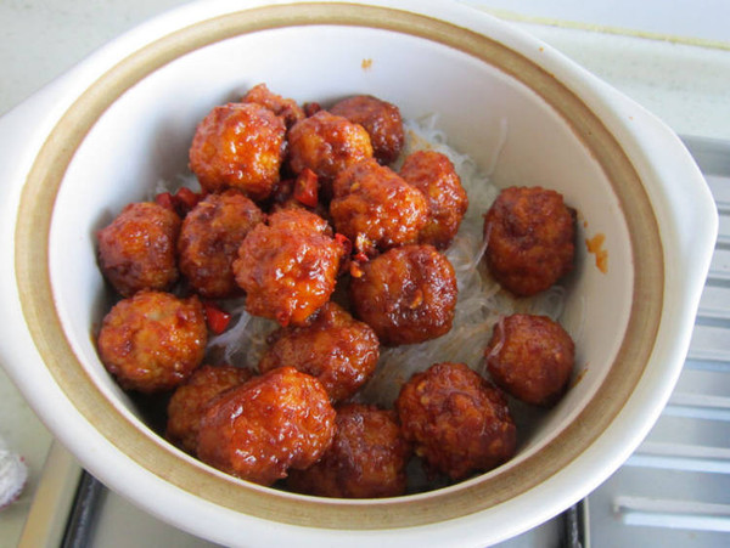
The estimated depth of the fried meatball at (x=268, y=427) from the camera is 29.4 cm.
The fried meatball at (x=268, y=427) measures 3.3 cm across.
